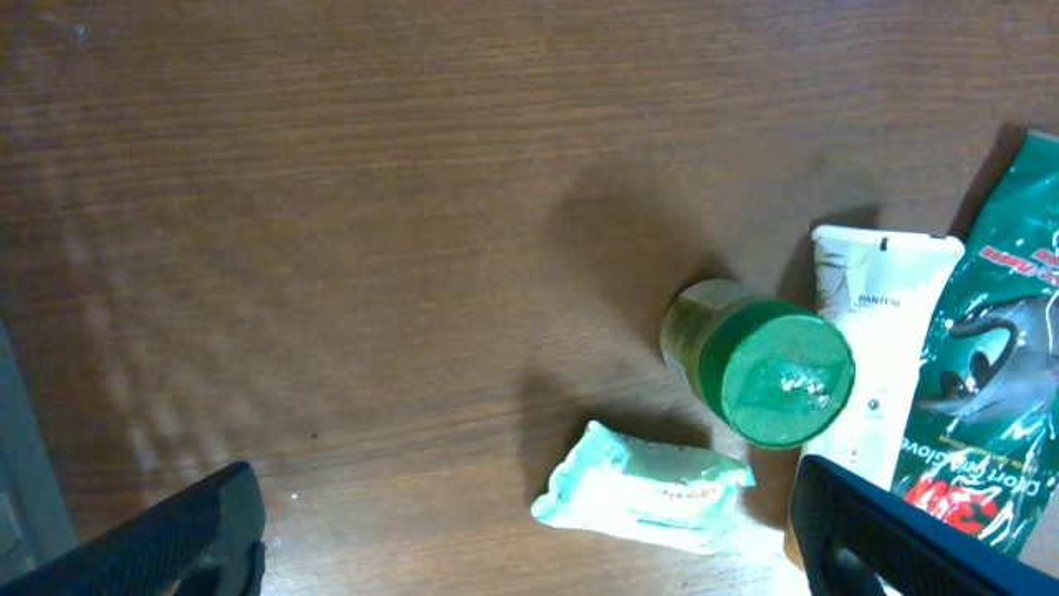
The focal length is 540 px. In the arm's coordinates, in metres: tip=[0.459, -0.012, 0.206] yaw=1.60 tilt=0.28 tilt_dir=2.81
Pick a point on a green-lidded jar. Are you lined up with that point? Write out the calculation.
Green-lidded jar: at (758, 356)
Where the gripper would land: (491, 286)
Offset right in the image: about 0.117 m
Offset up in the image: about -0.018 m
Image right, in the arm's axes = (cos(yaw), sin(yaw)) = (cos(1.60), sin(1.60)) = (-0.029, 1.000)
Image up, in the arm's axes = (-sin(yaw), cos(yaw)) = (-1.000, -0.029)
Move = offset right * image right + offset up * image up = 0.117 * (-0.029, 1.000) + (-0.018) * (-1.000, -0.029) = (0.015, 0.118) m
New position = tip + move = (0.459, -0.012) + (0.015, 0.118) = (0.474, 0.106) m
Distance to move = sqrt(0.015^2 + 0.118^2) = 0.119 m
Lined up (within 0.02 m)? 0.119 >= 0.02, so no
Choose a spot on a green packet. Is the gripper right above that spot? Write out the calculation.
Green packet: at (980, 446)
Where the gripper would land: (491, 286)
Offset right in the image: about 0.312 m
Offset up in the image: about -0.104 m
Image right, in the arm's axes = (cos(yaw), sin(yaw)) = (cos(1.60), sin(1.60)) = (-0.029, 1.000)
Image up, in the arm's axes = (-sin(yaw), cos(yaw)) = (-1.000, -0.029)
Move = offset right * image right + offset up * image up = 0.312 * (-0.029, 1.000) + (-0.104) * (-1.000, -0.029) = (0.095, 0.315) m
New position = tip + move = (0.459, -0.012) + (0.095, 0.315) = (0.554, 0.303) m
Distance to move = sqrt(0.095^2 + 0.315^2) = 0.329 m
Lined up (within 0.02 m)? 0.329 >= 0.02, so no
